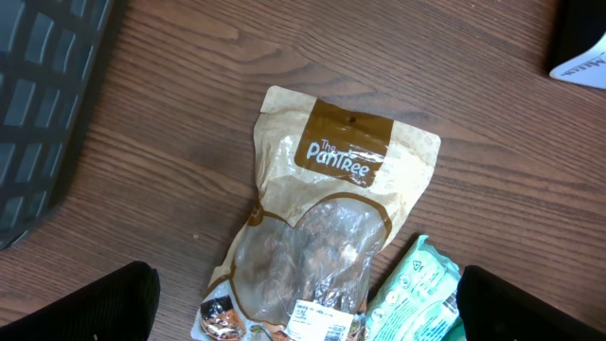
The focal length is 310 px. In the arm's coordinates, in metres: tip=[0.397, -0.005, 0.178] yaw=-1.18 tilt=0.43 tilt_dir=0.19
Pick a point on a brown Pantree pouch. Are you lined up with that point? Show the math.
Brown Pantree pouch: pixel (346, 161)
Where the gripper would land: (284, 207)
Offset right in the picture: about 0.049 m
Offset up in the picture: about 0.036 m
Picture right, in the arm's axes = (cos(yaw), sin(yaw)) = (cos(-1.18), sin(-1.18)) = (0.381, -0.925)
Picture up, in the arm's axes = (-sin(yaw), cos(yaw)) = (0.925, 0.381)
Move = offset right * picture right + offset up * picture up = 0.049 * (0.381, -0.925) + 0.036 * (0.925, 0.381) = (0.052, -0.032) m
New position = tip + move = (0.397, -0.005) + (0.052, -0.032) = (0.449, -0.037) m
Distance to move = sqrt(0.052^2 + (-0.032)^2) = 0.061 m
Lined up (within 0.02 m)? 0.061 >= 0.02, so no
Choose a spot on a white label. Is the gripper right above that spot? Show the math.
White label: pixel (318, 323)
Where the gripper would land: (284, 207)
Offset right in the picture: about 0.029 m
Offset up in the picture: about -0.095 m
Picture right, in the arm's axes = (cos(yaw), sin(yaw)) = (cos(-1.18), sin(-1.18)) = (0.381, -0.925)
Picture up, in the arm's axes = (-sin(yaw), cos(yaw)) = (0.925, 0.381)
Move = offset right * picture right + offset up * picture up = 0.029 * (0.381, -0.925) + (-0.095) * (0.925, 0.381) = (-0.077, -0.063) m
New position = tip + move = (0.397, -0.005) + (-0.077, -0.063) = (0.320, -0.068) m
Distance to move = sqrt((-0.077)^2 + (-0.063)^2) = 0.099 m
Lined up (within 0.02 m)? 0.099 >= 0.02, so no
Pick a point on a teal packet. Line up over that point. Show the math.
Teal packet: pixel (413, 312)
Where the gripper would land: (284, 207)
Offset right in the picture: about 0.115 m
Offset up in the picture: about -0.096 m
Picture right, in the arm's axes = (cos(yaw), sin(yaw)) = (cos(-1.18), sin(-1.18)) = (0.381, -0.925)
Picture up, in the arm's axes = (-sin(yaw), cos(yaw)) = (0.925, 0.381)
Move = offset right * picture right + offset up * picture up = 0.115 * (0.381, -0.925) + (-0.096) * (0.925, 0.381) = (-0.045, -0.143) m
New position = tip + move = (0.397, -0.005) + (-0.045, -0.143) = (0.352, -0.148) m
Distance to move = sqrt((-0.045)^2 + (-0.143)^2) = 0.150 m
Lined up before the move (within 0.02 m)? 0.150 >= 0.02, so no
